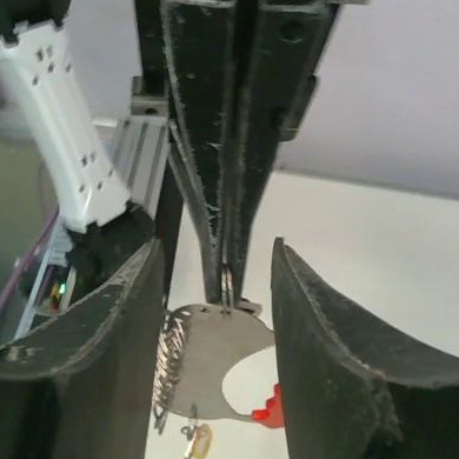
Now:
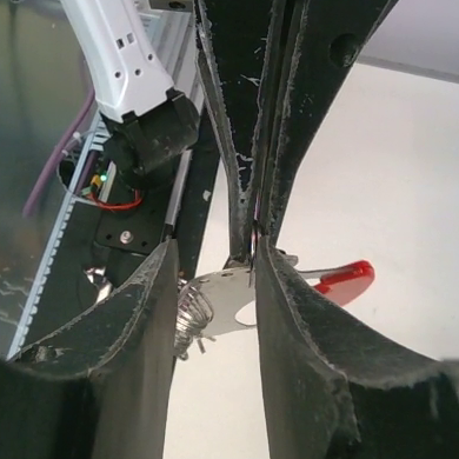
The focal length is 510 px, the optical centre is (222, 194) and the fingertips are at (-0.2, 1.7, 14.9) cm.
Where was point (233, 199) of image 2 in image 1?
[205, 246]
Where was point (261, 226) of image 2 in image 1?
[230, 267]
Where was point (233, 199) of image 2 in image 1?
[205, 246]
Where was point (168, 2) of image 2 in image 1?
[145, 109]
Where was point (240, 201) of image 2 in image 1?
[212, 246]
